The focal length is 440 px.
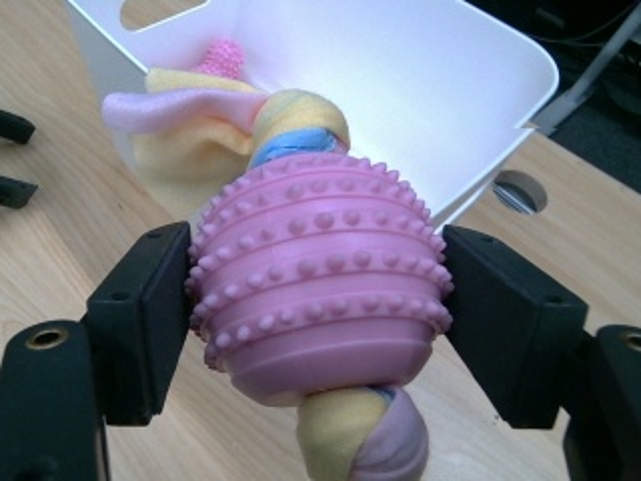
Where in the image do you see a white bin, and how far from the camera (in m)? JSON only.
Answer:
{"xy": [397, 69], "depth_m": 0.316}

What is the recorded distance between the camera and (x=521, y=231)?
1.248 ft

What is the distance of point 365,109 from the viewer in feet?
1.162

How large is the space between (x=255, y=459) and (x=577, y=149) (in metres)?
1.587

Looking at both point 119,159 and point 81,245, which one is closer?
point 81,245

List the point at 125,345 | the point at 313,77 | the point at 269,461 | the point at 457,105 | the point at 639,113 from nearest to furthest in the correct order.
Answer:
the point at 125,345, the point at 269,461, the point at 457,105, the point at 313,77, the point at 639,113

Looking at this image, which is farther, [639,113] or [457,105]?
[639,113]

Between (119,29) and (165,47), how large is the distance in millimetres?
44

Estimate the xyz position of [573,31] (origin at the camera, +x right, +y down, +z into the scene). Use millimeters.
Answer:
(973, -810, 1769)

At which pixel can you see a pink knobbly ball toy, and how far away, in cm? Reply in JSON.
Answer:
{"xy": [317, 287], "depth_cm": 7.1}

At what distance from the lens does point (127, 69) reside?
0.206 meters

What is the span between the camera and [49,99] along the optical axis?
37.1 centimetres

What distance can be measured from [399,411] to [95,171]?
1.122 ft

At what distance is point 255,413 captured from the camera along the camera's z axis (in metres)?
0.264

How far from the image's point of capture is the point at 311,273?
2.79 inches

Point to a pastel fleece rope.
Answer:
[187,125]

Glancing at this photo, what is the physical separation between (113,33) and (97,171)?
0.108 metres

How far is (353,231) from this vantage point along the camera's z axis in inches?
2.95

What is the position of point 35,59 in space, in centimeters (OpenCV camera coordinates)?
(-27.5, -17.5, 39.3)

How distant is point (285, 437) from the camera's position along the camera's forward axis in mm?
260
